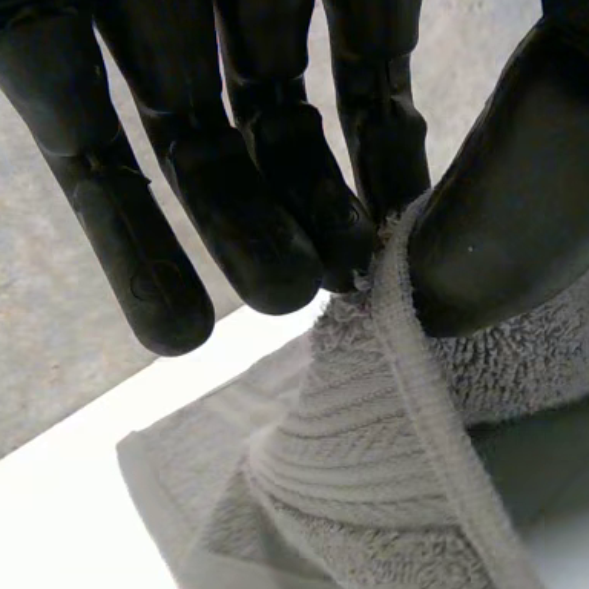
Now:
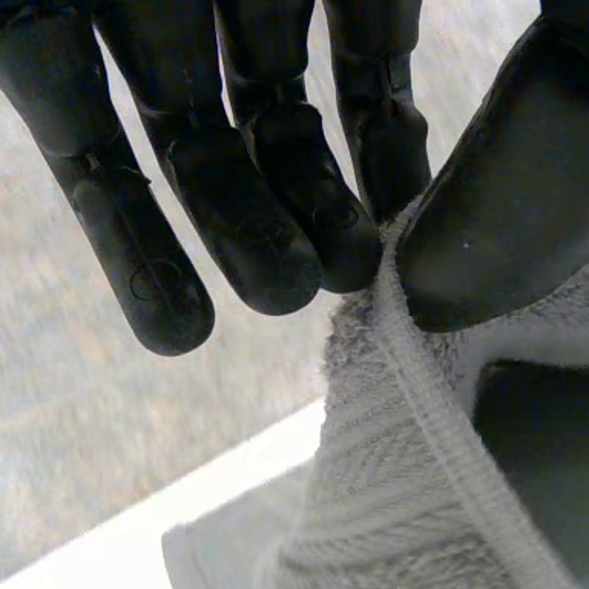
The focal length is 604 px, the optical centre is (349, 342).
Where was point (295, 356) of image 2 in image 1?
[59, 362]
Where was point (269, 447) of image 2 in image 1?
[30, 454]
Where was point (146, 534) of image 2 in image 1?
out of view
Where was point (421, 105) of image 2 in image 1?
hidden
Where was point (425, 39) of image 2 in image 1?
hidden
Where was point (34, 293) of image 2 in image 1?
out of view
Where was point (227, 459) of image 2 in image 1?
out of view
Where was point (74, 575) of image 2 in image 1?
out of view
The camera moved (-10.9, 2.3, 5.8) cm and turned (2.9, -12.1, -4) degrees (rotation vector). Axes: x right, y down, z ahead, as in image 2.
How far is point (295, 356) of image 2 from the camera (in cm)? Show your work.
In image 1: (59, 362)
Lens distortion: small
With the camera's turn undone = (59, 362) rotated by (-2.9, 12.1, 4) degrees = (201, 376)
Shift in x = 201 - 295 = -94 px
Pixels from centre = 201 - 349 = -148 px
Depth = (focal length * move right - pixels from centre * move ahead) / shift = (604 * (-10.9) - (-148) * 5.8) / (-94) = (-6583.6 - (-858.4)) / (-94) = -5725.2 / (-94) = 60.9 cm
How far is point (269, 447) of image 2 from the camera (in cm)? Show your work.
In image 1: (30, 454)
Lens distortion: small
With the camera's turn undone = (30, 454) rotated by (-2.9, 12.1, 4) degrees = (169, 459)
Shift in x = 169 - 269 = -100 px
Pixels from centre = 169 - 349 = -180 px
Depth = (focal length * move right - pixels from centre * move ahead) / shift = (604 * (-10.9) - (-180) * 5.8) / (-100) = (-6583.6 - (-1044)) / (-100) = -5539.6 / (-100) = 55.4 cm
